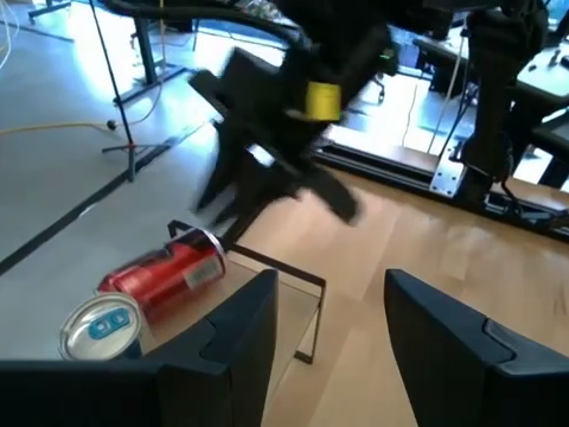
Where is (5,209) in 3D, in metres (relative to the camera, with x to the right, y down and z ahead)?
(-1.404, -0.020, 1.954)

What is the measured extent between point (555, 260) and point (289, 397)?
1.788 ft

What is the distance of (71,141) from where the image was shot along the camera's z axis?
241.5cm

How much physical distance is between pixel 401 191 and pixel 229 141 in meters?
0.596

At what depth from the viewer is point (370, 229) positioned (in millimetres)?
726

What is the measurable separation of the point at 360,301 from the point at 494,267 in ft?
0.859

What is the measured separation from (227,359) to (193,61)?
3.709 metres

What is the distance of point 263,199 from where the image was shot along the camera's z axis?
0.310 m

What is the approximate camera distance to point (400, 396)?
49.6 centimetres

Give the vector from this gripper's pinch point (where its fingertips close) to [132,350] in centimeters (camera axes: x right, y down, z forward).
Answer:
(-11.1, 6.8, 13.8)

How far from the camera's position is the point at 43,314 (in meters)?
1.504

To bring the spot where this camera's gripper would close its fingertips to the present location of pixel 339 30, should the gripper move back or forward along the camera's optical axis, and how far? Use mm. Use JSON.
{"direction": "forward", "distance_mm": 145}

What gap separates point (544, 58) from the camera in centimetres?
102.7

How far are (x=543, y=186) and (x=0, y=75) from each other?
12.136 ft

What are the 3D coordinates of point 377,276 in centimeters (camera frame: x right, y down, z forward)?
(15.7, 10.7, 64.1)

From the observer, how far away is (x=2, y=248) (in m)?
1.761

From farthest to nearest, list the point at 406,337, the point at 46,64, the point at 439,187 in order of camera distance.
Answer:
the point at 46,64 > the point at 439,187 > the point at 406,337

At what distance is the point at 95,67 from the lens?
3.205 metres

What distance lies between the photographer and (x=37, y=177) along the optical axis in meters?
2.147

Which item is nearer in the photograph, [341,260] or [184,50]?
[341,260]

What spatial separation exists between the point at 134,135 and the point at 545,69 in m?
2.248

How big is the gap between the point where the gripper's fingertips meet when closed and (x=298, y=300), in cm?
32.6

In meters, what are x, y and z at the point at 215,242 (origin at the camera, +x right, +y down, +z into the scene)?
(-0.072, 0.031, 0.406)

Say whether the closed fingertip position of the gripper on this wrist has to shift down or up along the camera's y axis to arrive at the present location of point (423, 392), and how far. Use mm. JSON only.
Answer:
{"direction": "down", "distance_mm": 18}

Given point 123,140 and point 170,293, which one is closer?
point 170,293

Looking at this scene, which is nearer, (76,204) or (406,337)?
(406,337)

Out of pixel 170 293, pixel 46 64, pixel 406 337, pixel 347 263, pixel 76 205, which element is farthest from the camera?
pixel 46 64
